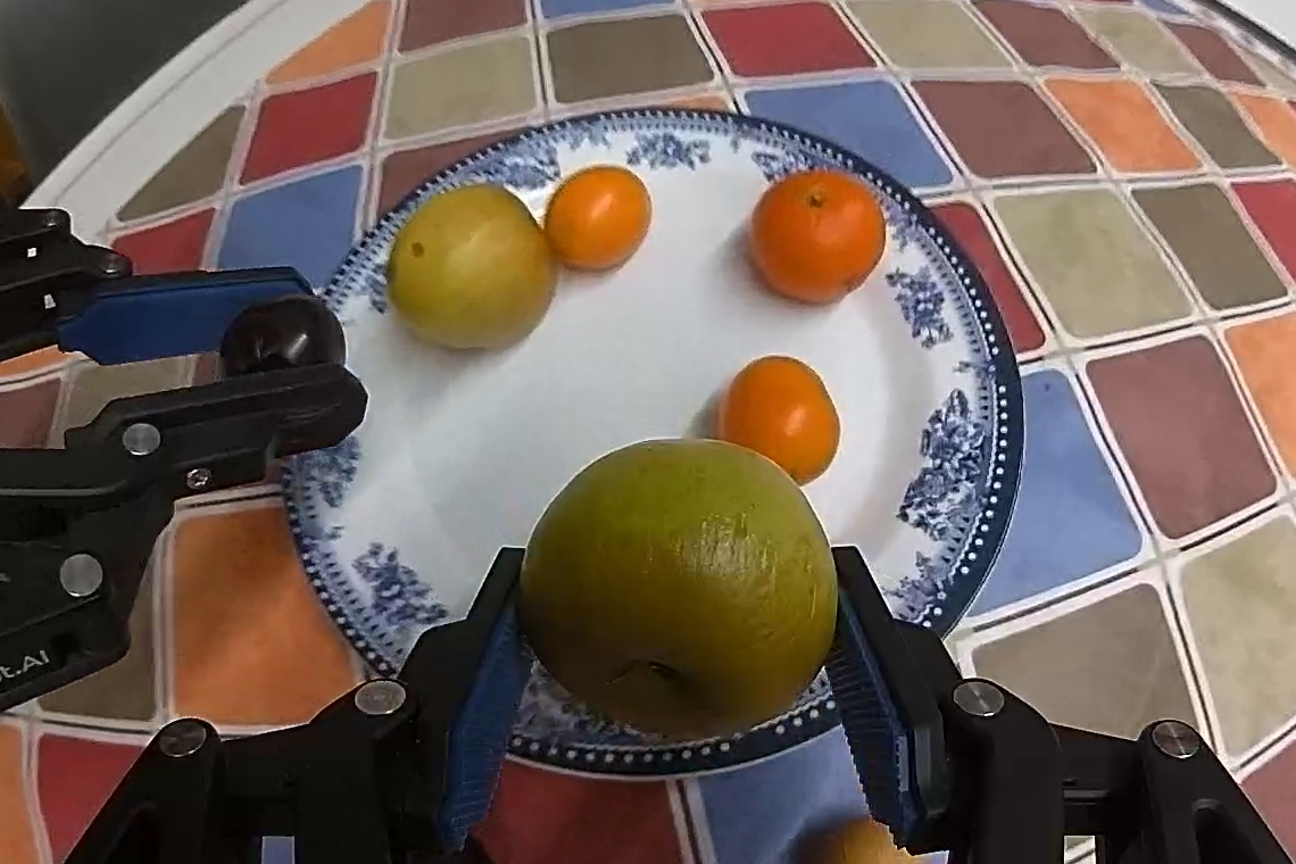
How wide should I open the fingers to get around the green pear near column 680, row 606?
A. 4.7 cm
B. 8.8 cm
A. 4.7 cm
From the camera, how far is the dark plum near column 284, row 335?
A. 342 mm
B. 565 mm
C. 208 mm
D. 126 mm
D. 126 mm
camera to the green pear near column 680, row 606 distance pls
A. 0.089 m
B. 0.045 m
A. 0.089 m
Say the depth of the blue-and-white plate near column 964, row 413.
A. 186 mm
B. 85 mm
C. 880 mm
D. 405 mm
A. 186 mm
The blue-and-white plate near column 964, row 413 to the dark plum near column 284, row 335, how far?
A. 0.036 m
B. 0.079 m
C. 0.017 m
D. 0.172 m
D. 0.172 m
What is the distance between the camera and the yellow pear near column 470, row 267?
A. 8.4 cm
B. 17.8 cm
B. 17.8 cm
